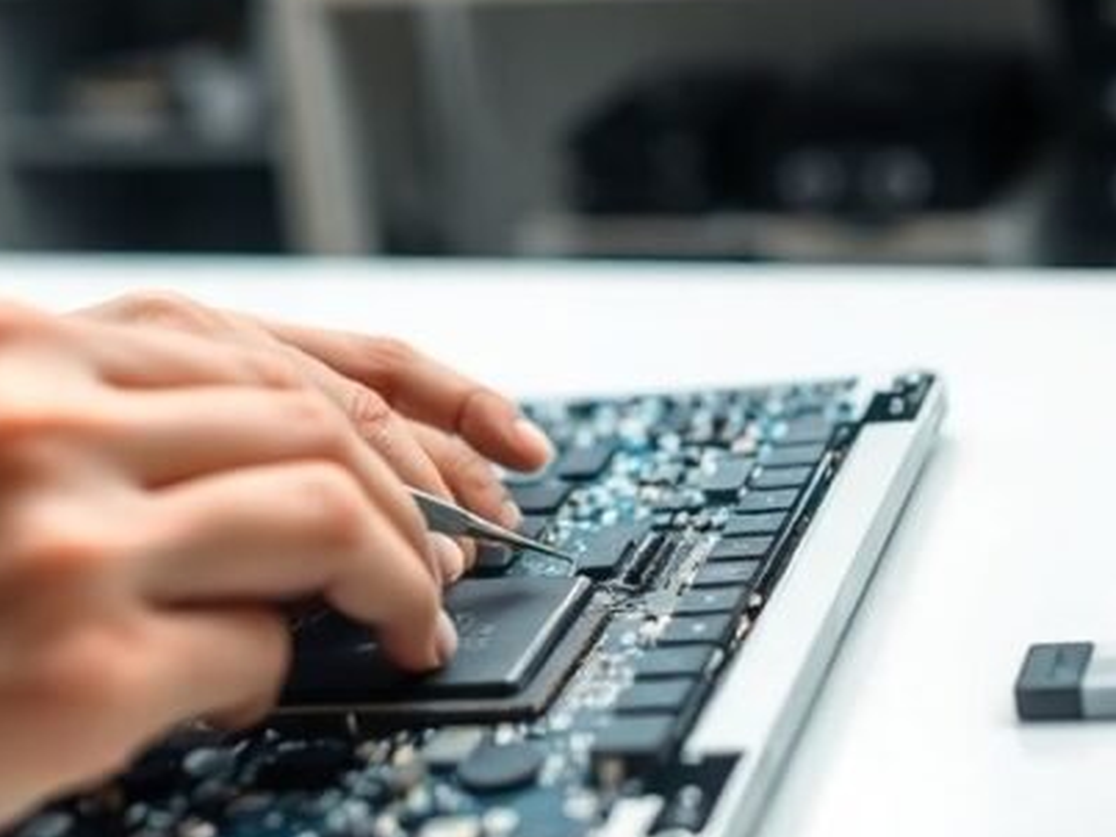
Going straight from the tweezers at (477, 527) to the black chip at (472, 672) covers 77 millimetres.
